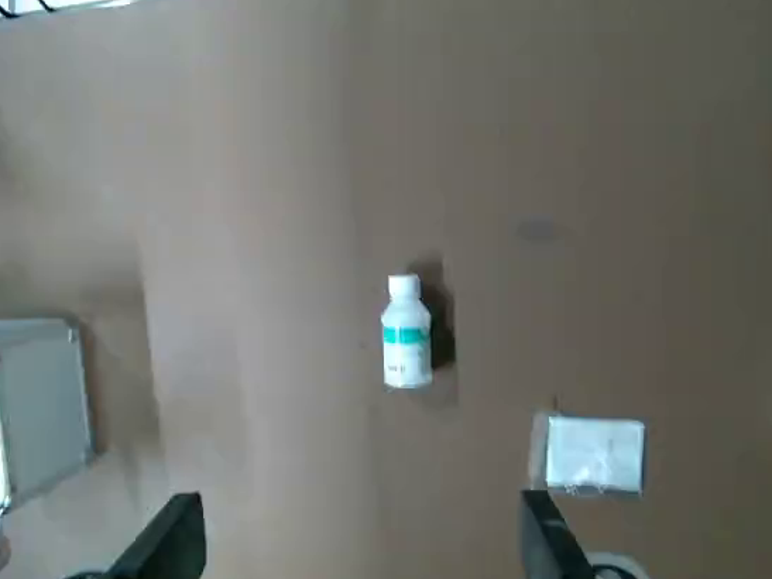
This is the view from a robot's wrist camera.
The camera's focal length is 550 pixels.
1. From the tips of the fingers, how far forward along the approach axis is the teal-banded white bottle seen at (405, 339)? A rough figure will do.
approximately 13 in
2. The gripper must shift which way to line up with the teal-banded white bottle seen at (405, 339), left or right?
right
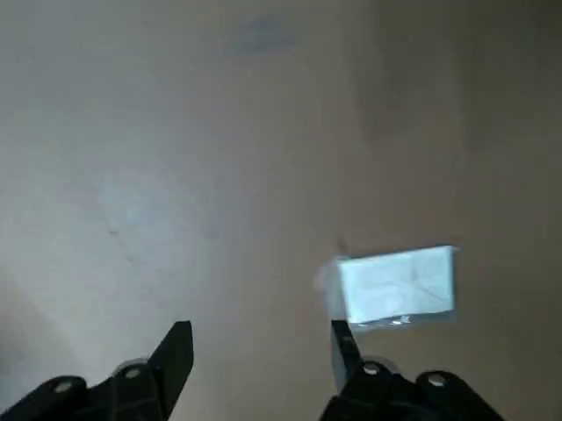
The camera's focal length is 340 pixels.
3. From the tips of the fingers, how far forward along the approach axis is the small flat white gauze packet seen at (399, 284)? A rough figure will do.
approximately 5 in
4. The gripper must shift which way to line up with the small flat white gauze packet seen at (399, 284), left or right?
right
